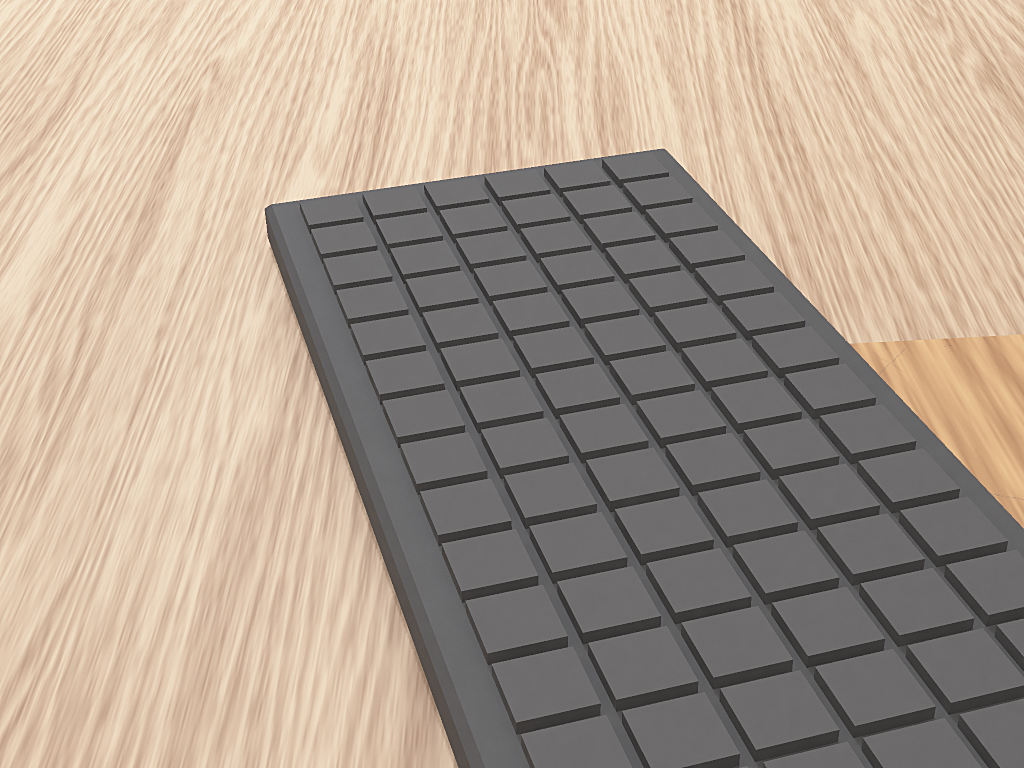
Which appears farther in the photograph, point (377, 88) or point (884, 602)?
point (377, 88)

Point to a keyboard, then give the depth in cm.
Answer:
(648,484), 33.7 cm

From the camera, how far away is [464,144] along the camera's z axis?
21.09 inches

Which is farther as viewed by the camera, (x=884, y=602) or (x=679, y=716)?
(x=884, y=602)

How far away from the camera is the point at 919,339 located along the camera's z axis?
41.9 centimetres

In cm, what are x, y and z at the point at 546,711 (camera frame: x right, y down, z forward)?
(0.6, 5.9, 27.9)

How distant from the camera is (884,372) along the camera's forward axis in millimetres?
405

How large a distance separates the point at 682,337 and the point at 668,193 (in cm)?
8.4

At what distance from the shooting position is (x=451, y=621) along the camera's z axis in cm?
30.5

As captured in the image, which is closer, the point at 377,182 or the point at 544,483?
the point at 544,483

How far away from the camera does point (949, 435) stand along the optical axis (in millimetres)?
380

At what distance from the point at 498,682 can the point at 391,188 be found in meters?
0.22

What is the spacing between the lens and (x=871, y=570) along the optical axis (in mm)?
311

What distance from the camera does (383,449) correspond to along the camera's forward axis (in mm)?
356

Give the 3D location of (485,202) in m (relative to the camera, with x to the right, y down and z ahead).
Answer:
(-0.008, -0.054, 0.460)

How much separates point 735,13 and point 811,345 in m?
0.30

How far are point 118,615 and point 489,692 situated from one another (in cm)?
9.0

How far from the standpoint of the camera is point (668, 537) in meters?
0.32
